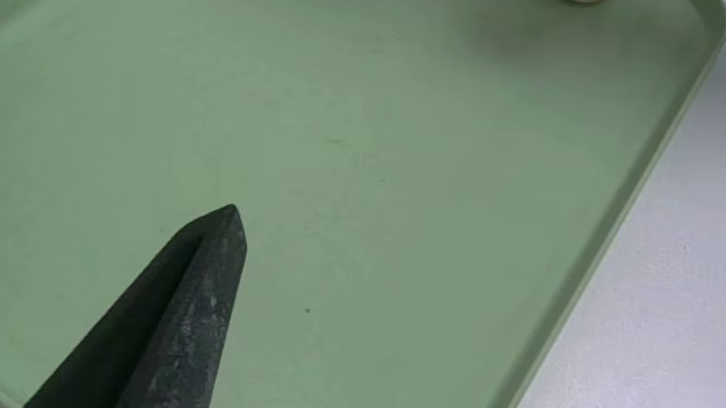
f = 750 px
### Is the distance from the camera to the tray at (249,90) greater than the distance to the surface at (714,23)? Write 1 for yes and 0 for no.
0

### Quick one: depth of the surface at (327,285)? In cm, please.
30

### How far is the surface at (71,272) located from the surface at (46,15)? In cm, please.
12

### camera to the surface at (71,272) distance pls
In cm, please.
29

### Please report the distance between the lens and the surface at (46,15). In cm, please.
35

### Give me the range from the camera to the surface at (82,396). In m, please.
0.09

